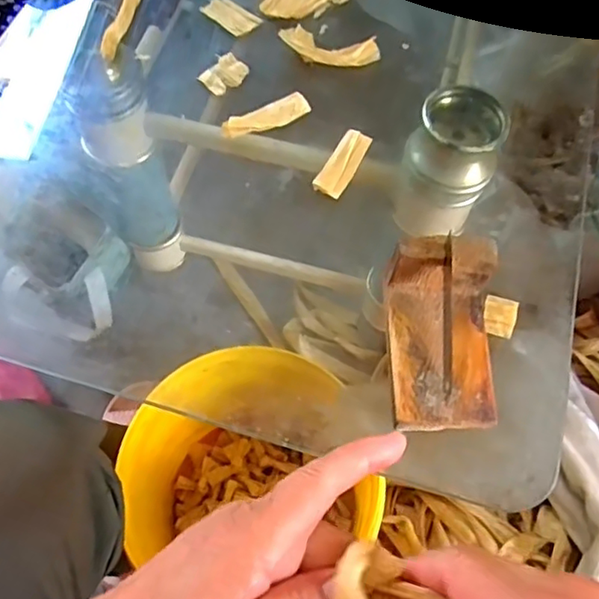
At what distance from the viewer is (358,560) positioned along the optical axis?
213 millimetres

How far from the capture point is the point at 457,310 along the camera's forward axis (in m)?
0.38

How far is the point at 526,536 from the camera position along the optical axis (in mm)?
641

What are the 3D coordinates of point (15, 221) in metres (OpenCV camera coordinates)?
(-0.270, -0.074, 0.563)

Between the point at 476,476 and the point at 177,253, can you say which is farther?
the point at 177,253

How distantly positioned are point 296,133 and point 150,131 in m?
0.22

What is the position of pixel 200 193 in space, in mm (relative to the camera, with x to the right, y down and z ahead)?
(-147, -157, 882)

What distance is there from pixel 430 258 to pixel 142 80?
369mm

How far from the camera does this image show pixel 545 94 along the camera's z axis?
875 millimetres

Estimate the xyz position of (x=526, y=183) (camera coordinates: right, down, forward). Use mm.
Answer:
(350, -179, 915)

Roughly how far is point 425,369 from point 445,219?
250 mm

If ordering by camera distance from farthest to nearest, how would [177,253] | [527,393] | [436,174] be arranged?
[177,253], [436,174], [527,393]

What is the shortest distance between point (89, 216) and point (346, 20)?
343 mm

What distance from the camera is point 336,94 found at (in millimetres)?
490

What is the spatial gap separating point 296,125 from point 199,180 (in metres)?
0.43

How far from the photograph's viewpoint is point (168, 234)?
0.77 metres

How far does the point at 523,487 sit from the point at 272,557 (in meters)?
0.21

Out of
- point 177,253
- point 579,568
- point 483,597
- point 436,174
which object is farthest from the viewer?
point 177,253

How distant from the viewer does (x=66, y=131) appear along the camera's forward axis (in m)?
0.55

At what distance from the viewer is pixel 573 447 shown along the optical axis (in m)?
0.63

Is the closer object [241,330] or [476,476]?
[476,476]

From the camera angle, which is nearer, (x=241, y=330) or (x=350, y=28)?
(x=350, y=28)

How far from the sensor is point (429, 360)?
1.204ft
